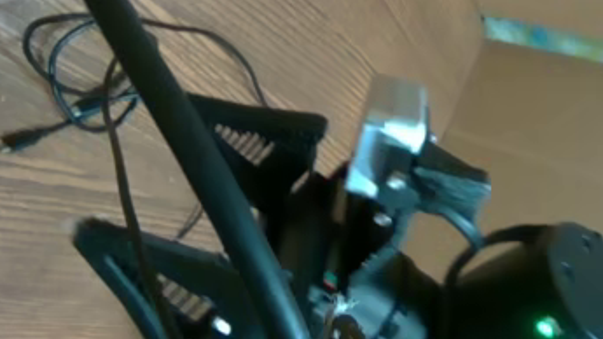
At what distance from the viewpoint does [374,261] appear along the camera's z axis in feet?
0.822

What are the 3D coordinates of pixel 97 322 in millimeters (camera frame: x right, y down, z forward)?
(-201, 150, 577)

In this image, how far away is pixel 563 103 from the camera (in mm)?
1025

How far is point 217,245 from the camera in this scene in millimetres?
682

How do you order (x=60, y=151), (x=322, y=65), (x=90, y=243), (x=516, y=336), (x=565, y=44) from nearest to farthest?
1. (x=90, y=243)
2. (x=516, y=336)
3. (x=60, y=151)
4. (x=322, y=65)
5. (x=565, y=44)

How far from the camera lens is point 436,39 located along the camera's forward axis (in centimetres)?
96.1

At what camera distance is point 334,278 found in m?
0.238

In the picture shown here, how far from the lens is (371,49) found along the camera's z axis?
0.809 meters

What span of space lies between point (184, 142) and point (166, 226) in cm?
54.7

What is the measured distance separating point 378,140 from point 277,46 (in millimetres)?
458

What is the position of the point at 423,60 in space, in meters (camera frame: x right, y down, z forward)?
(0.209, -0.186, 0.952)

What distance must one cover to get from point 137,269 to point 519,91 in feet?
3.262

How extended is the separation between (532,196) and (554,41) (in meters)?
0.304

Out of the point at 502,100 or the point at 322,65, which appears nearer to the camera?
the point at 322,65

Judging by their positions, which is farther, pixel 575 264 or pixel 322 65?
pixel 322 65

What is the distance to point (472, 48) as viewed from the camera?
3.608ft

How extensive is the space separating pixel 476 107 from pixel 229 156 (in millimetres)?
888

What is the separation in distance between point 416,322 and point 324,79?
51.2cm

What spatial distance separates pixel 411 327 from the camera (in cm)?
26.9

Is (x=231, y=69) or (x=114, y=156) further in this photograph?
(x=231, y=69)

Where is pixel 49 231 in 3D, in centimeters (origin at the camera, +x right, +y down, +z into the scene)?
(-21.6, 5.3, 50.1)

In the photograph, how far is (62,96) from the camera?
1.530 feet

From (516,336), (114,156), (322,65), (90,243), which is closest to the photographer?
(90,243)
